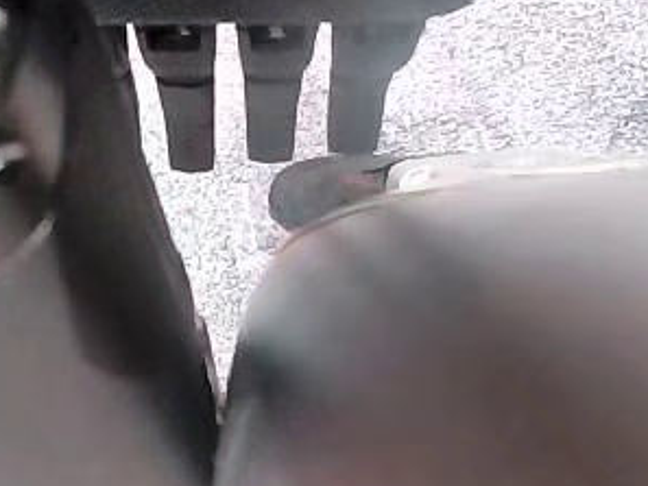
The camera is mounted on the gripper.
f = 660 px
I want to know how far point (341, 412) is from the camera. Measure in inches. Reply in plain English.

Point (341, 412) lies at roughly 3.6 in from the camera.

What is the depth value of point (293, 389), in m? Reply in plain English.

In this image, the depth of point (293, 389) is roughly 0.099 m.

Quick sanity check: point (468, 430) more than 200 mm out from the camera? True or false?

false

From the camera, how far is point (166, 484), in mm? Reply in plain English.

Point (166, 484) is at a depth of 98 mm.

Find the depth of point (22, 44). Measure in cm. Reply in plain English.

Point (22, 44) sits 5.5 cm from the camera.

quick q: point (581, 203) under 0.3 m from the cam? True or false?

true

